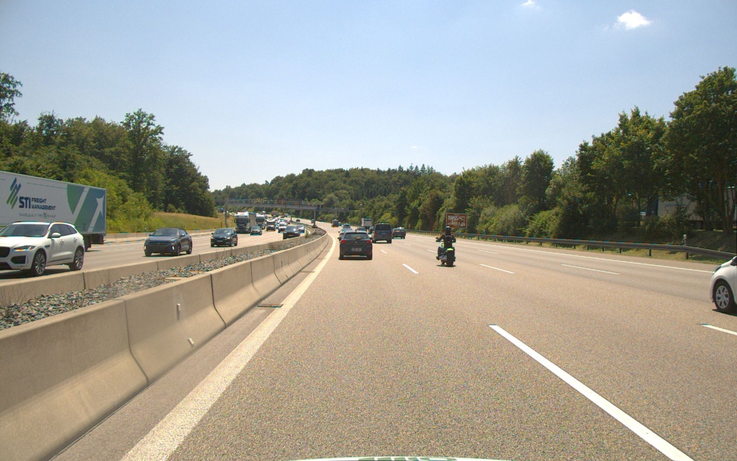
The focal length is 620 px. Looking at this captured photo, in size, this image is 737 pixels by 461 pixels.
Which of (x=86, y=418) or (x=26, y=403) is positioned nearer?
(x=26, y=403)

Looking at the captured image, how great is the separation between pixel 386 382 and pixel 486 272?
16094 millimetres

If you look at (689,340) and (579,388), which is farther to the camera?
(689,340)

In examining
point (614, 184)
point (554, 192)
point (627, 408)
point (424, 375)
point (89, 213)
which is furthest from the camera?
point (554, 192)

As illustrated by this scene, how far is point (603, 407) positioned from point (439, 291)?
32.4 feet

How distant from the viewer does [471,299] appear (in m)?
13.6

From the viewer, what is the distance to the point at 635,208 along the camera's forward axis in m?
55.9

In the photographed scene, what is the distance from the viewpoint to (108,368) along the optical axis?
17.3 ft

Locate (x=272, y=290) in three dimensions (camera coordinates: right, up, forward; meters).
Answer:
(-2.41, -1.43, 14.61)

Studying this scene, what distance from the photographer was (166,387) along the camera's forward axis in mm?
5931

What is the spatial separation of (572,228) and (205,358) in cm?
6243

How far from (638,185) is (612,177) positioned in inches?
111

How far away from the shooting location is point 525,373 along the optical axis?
6.62 meters

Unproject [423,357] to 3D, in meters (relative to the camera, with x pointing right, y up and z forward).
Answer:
(0.59, -1.50, 7.46)

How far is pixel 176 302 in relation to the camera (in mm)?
7470

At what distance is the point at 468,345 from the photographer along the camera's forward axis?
8247mm

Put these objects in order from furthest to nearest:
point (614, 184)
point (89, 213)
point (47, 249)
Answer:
point (614, 184)
point (89, 213)
point (47, 249)

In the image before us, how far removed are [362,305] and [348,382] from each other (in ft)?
20.3

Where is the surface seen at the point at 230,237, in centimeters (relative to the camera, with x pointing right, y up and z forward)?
(-1202, -85, 5178)

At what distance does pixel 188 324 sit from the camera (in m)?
7.80

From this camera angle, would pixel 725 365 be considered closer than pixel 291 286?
Yes

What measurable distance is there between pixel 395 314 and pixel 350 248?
18882mm

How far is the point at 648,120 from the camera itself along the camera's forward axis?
56.5 m
